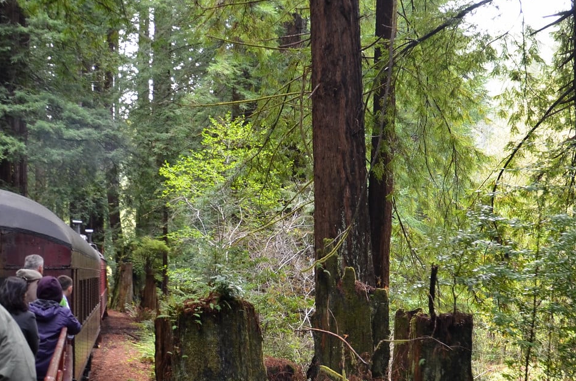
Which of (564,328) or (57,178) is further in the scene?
(57,178)

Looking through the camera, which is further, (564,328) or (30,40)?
(30,40)

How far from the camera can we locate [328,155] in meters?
8.86

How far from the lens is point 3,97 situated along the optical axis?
21720 millimetres

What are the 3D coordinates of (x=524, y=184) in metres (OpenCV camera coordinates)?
(4.00, -0.11, 11.13)

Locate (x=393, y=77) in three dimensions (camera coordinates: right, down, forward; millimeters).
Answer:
(1773, -1851, 11357)

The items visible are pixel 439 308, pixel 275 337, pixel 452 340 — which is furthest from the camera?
pixel 275 337

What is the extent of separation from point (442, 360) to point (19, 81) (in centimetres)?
1953

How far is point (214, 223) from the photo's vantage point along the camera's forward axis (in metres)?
14.7

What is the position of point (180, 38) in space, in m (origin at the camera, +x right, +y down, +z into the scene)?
(-3.05, -4.39, 20.97)

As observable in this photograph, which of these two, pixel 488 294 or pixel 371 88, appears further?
pixel 371 88

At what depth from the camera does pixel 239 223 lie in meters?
13.7

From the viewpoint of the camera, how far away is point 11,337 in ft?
12.1

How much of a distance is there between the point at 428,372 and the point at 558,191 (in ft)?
16.0

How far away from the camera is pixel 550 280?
7472 millimetres

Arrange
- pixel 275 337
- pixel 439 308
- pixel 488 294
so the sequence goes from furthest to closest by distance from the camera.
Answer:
pixel 275 337, pixel 439 308, pixel 488 294

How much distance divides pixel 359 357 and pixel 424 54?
5.97 meters

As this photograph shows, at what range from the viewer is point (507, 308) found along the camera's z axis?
771 centimetres

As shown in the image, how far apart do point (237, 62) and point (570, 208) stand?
381 inches

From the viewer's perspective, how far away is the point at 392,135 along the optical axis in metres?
11.1

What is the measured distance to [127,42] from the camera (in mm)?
29894

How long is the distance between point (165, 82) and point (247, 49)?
1410 cm

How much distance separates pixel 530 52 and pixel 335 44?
429 centimetres
